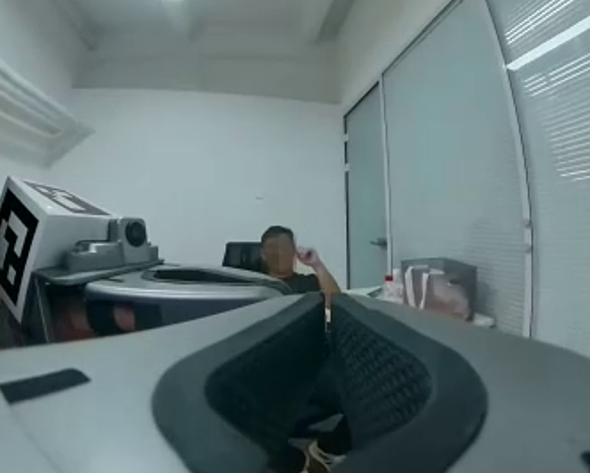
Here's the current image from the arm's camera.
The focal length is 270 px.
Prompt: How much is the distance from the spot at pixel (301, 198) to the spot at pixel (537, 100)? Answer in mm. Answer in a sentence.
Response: The distance of the spot at pixel (301, 198) from the spot at pixel (537, 100) is about 2272 millimeters.

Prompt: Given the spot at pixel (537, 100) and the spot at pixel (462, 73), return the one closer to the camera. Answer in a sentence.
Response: Between the spot at pixel (537, 100) and the spot at pixel (462, 73), the one more in the foreground is the spot at pixel (537, 100).

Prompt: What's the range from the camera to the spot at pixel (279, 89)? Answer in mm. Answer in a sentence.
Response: In camera coordinates, the spot at pixel (279, 89) has a depth of 2685 millimeters.

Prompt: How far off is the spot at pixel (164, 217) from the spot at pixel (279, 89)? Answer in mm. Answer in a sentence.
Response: A straight line from the spot at pixel (279, 89) to the spot at pixel (164, 217) would be 1825 millimeters long.

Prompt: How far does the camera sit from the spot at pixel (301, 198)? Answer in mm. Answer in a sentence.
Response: The camera sees the spot at pixel (301, 198) at a depth of 2786 millimeters.

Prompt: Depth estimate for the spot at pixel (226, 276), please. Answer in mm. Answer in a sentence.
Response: Looking through the camera, the spot at pixel (226, 276) is about 179 millimeters away.

